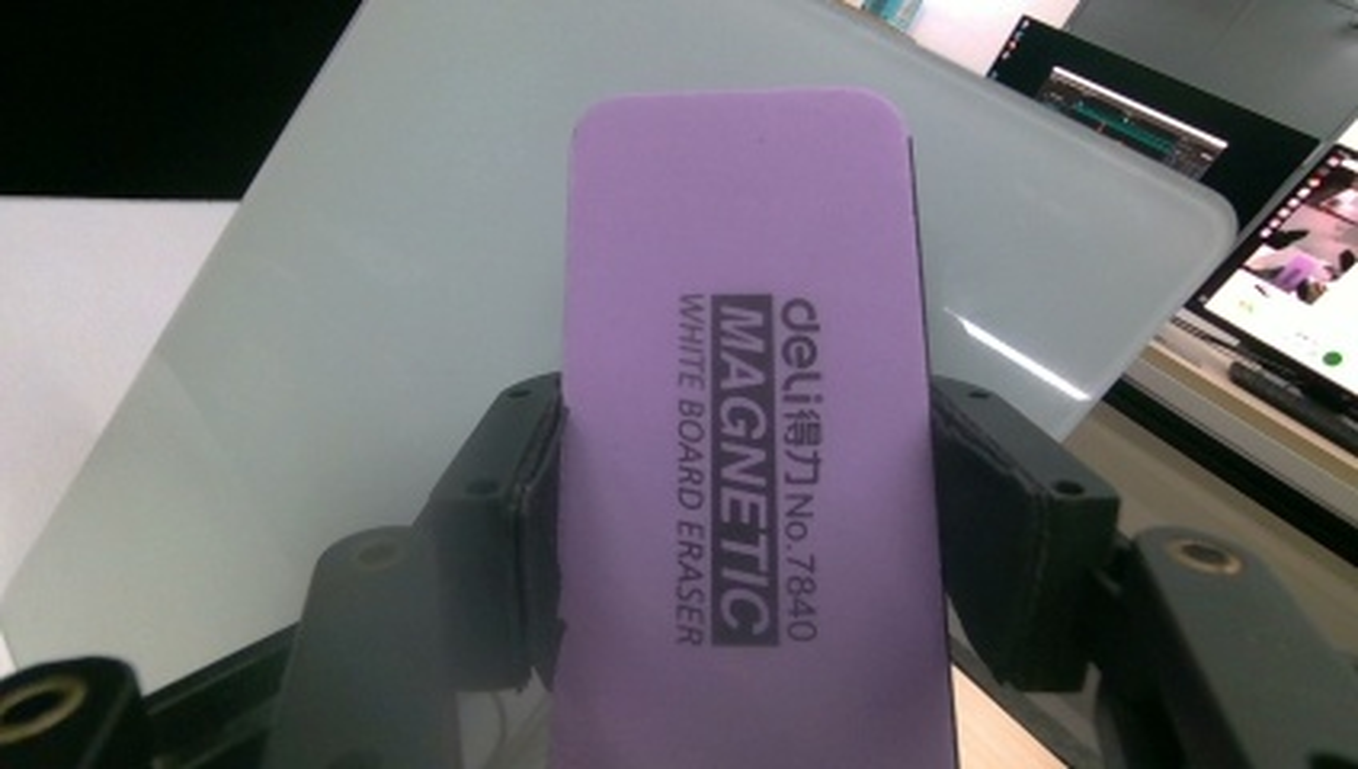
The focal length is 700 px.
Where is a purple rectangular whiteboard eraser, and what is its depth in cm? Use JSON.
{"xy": [757, 642], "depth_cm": 8.4}
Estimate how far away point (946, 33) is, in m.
2.579
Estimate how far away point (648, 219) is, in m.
0.094
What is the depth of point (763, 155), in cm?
9.3
